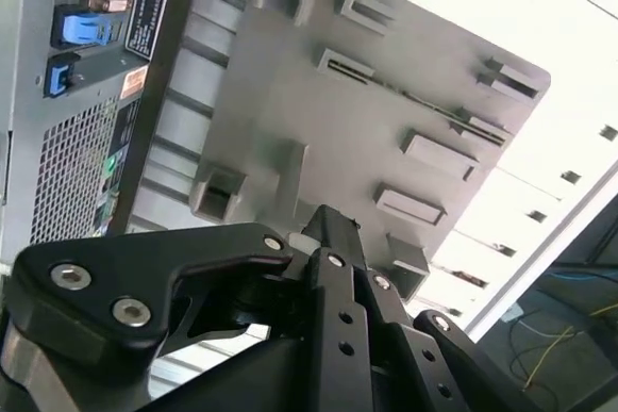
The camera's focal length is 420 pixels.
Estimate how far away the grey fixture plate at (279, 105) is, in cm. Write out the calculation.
Actual span ≈ 21.6 cm
Opposite edges: (222, 81), (494, 165)
Span in pixels = √((494 − 222)² + (165 − 81)²) = 285 px
Depth = focal length × actual span / span in pixels = 420 × 21.6 / 285 = 31.8 cm
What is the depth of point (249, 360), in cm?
8.2
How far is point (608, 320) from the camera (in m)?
1.38
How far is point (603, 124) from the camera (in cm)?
31.7
